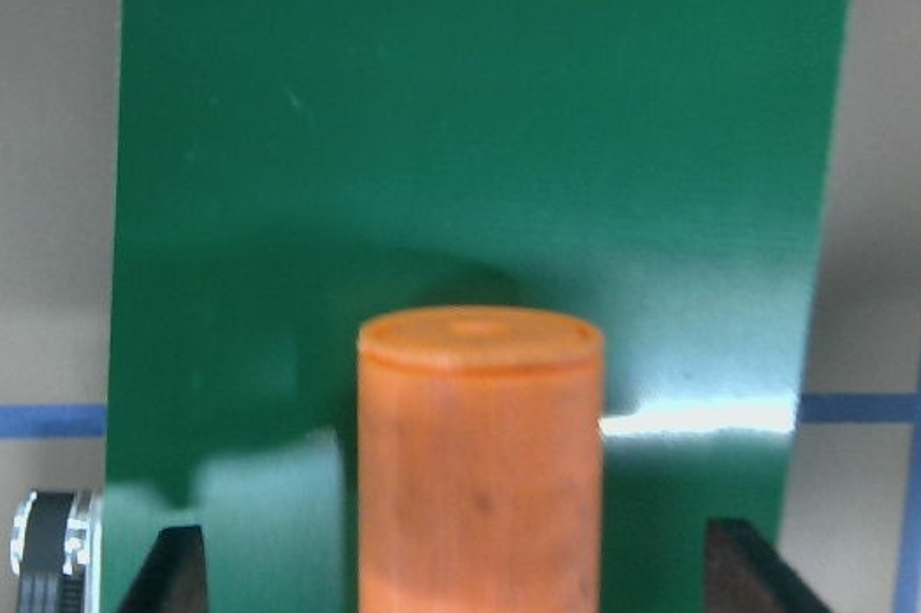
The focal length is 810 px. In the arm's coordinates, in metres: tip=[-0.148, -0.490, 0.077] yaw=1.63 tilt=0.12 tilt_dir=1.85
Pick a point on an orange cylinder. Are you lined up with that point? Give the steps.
Orange cylinder: pixel (478, 396)
Going straight down, the gripper lands at: (447, 541)
Gap right in the image ≈ 0.003 m
Gap up in the image ≈ 0.034 m
Image right, in the arm's axes = (cos(yaw), sin(yaw)) = (cos(1.63), sin(1.63)) = (-0.059, 0.998)
Image up, in the arm's axes = (-sin(yaw), cos(yaw)) = (-0.998, -0.059)
Move = gap right × image right + gap up × image up = 0.003 × (-0.059, 0.998) + 0.034 × (-0.998, -0.059) = (-0.034, 0.001) m
Goal = tip + move = (-0.148, -0.490) + (-0.034, 0.001) = (-0.182, -0.489) m
Distance to move = √((-0.034)² + 0.001²) = 0.034 m
Lined up (within 0.02 m)? 0.034 ≥ 0.02, so no
